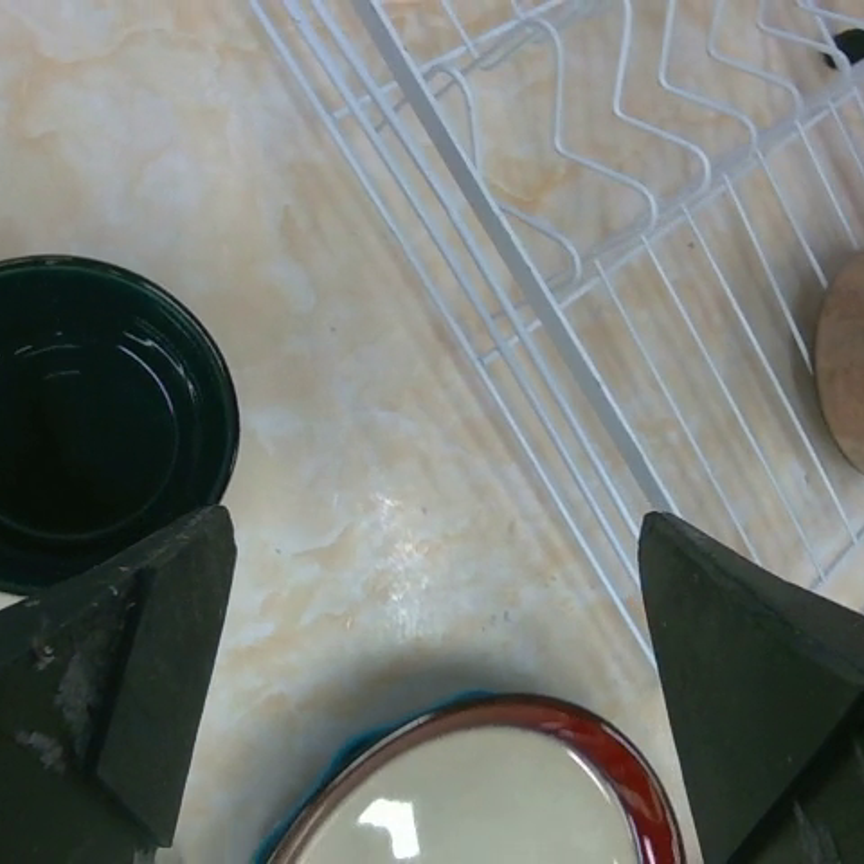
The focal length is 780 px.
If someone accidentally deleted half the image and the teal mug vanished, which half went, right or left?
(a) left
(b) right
(a)
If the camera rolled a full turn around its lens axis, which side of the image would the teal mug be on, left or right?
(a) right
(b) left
(b)
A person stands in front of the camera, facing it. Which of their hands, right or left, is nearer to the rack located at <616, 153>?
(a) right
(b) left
(b)
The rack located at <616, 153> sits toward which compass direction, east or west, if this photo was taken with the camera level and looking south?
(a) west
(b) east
(a)
